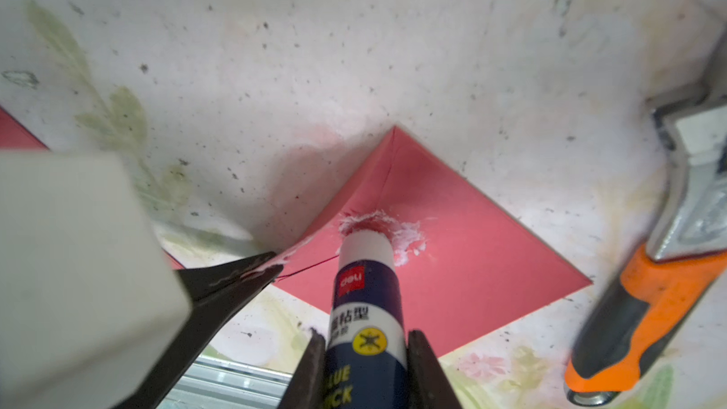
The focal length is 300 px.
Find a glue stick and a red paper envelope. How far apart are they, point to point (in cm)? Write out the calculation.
Glue stick: pixel (365, 388), depth ≈ 7.3 cm
Red paper envelope: pixel (479, 272), depth ≈ 13.7 cm
Difference in the image plane ≈ 5.3 cm
Depth difference = 13.7 - 7.3 = 6.4 cm
Distance = √(difference in the image plane² + depth difference²) = √(5.3² + 6.4²) = 8.3 cm
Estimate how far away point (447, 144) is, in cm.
10.6
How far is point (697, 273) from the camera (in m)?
0.103
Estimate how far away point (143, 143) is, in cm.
12.8
